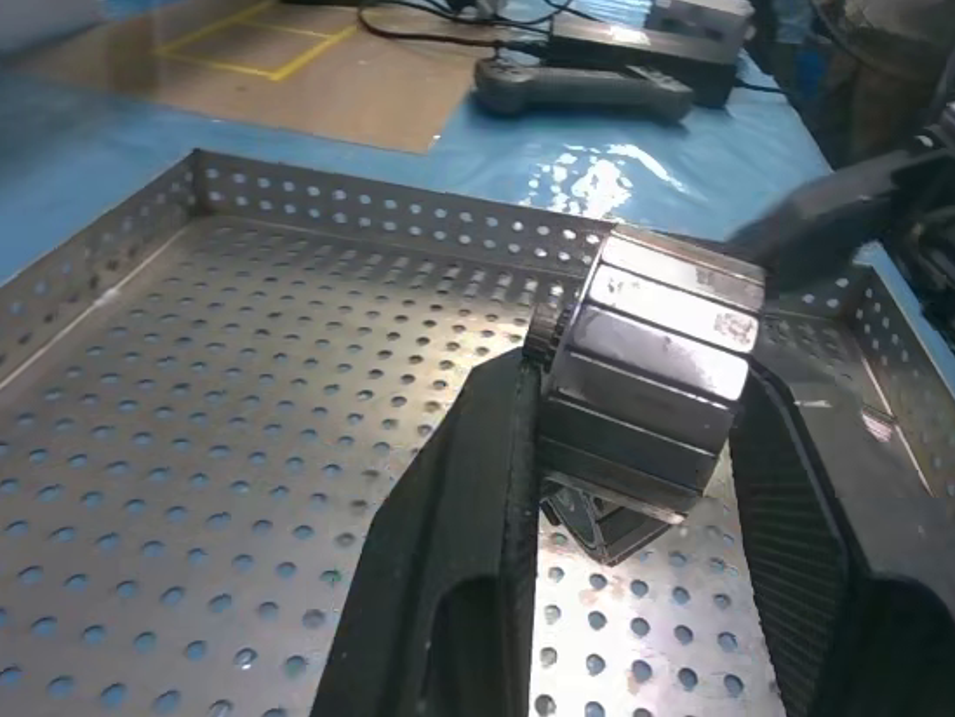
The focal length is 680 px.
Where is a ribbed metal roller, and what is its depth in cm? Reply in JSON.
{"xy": [651, 354], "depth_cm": 8.6}
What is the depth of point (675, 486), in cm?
8.8
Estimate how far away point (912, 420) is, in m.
0.315
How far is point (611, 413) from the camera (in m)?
0.087
